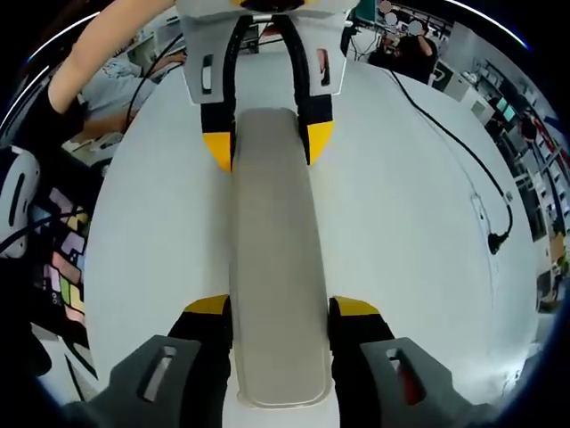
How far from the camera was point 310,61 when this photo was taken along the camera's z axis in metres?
0.09

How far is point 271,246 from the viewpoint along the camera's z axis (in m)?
0.10

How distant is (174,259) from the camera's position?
0.14 metres

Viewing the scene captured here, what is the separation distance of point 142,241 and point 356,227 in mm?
209

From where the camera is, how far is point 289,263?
99 millimetres

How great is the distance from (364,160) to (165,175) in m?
0.23

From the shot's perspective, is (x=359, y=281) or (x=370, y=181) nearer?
(x=359, y=281)

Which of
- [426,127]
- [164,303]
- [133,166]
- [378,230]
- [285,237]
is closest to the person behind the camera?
[285,237]

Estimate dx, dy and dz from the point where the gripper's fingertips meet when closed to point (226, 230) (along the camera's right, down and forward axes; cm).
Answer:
(-6.0, -4.0, 3.1)

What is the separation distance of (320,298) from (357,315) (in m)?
0.02

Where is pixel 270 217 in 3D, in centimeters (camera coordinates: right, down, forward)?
(-0.7, 0.2, 11.1)

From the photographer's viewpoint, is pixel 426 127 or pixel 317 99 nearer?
pixel 317 99

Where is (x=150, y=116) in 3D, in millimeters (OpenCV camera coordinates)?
(-228, -167, 233)

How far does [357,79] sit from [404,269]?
0.38 metres

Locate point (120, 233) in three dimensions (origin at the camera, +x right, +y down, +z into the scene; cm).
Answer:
(-17.8, 2.2, 14.9)

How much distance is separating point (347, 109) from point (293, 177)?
20.4 cm

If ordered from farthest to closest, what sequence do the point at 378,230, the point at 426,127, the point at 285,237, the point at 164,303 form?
the point at 426,127
the point at 378,230
the point at 164,303
the point at 285,237

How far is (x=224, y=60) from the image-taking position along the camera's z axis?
83mm

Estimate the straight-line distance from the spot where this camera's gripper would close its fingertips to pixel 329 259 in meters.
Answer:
0.04

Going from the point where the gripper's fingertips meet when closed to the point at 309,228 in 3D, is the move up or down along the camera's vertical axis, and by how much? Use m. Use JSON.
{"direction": "up", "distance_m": 0.046}

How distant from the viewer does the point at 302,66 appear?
9.3 centimetres

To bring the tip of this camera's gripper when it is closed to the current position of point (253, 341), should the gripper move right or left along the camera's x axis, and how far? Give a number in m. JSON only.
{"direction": "left", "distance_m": 0.026}

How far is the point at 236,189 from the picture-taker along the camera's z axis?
12.0cm

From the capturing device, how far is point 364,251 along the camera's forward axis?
155 millimetres

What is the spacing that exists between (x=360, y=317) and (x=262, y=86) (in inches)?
13.01

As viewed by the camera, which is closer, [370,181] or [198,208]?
[198,208]

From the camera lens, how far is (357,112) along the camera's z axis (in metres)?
0.24
